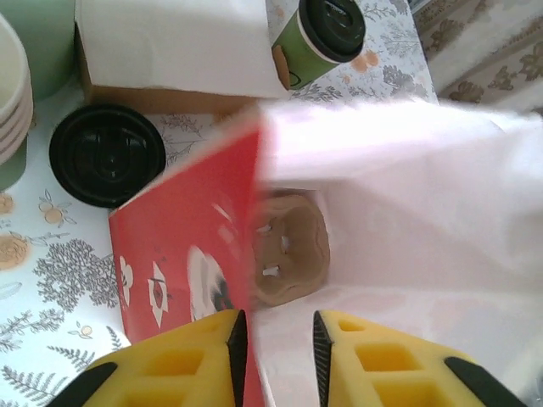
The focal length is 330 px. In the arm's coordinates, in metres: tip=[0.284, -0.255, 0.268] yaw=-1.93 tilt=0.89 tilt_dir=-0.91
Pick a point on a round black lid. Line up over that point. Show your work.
Round black lid: pixel (106, 148)
Going straight down, the gripper lands at: (129, 307)
Offset right in the image ~ -0.037 m
Offset up in the image ~ 0.139 m
Image right, in the arm's axes = (cos(yaw), sin(yaw)) = (cos(-1.93), sin(-1.93)) = (-0.352, -0.936)
Image up, in the arm's axes = (-sin(yaw), cos(yaw)) = (0.936, -0.352)
Move = offset right * image right + offset up * image up = -0.037 * (-0.352, -0.936) + 0.139 * (0.936, -0.352) = (0.143, -0.014) m
New position = tip + move = (0.284, -0.255) + (0.143, -0.014) = (0.427, -0.269) m
Distance to move = sqrt(0.143**2 + (-0.014)**2) = 0.144 m
Already lined up (within 0.02 m)? 0.144 >= 0.02, so no
